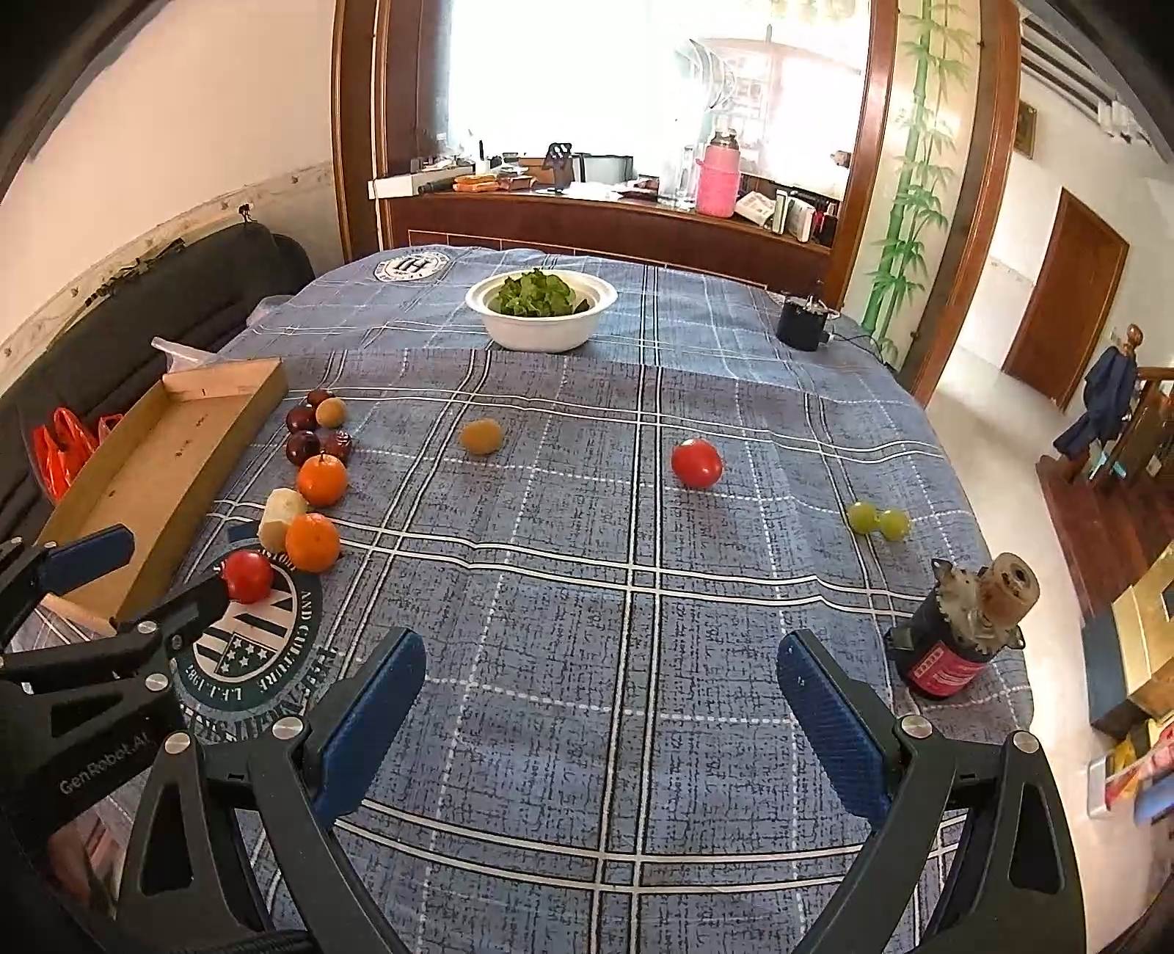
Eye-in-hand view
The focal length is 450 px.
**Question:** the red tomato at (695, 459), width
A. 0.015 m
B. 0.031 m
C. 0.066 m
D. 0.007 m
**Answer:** B. 0.031 m

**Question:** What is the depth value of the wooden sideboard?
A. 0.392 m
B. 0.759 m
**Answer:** B. 0.759 m

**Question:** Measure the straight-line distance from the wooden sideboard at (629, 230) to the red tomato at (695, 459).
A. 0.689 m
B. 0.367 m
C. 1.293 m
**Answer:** A. 0.689 m

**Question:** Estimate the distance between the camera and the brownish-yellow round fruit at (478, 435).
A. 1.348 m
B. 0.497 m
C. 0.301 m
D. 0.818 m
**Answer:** C. 0.301 m

